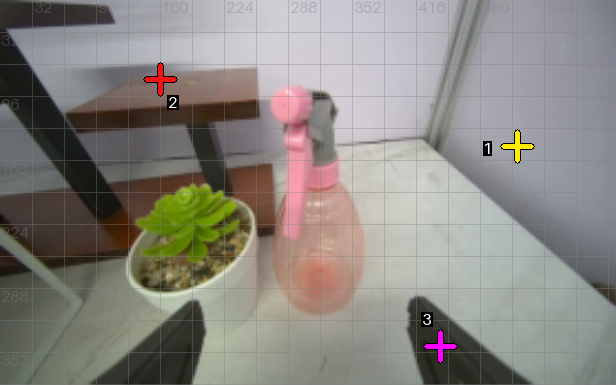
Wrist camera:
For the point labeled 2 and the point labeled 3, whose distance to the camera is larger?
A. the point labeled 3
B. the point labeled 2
B
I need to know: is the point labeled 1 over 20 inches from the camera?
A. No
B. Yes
A
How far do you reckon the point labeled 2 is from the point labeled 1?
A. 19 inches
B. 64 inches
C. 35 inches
A
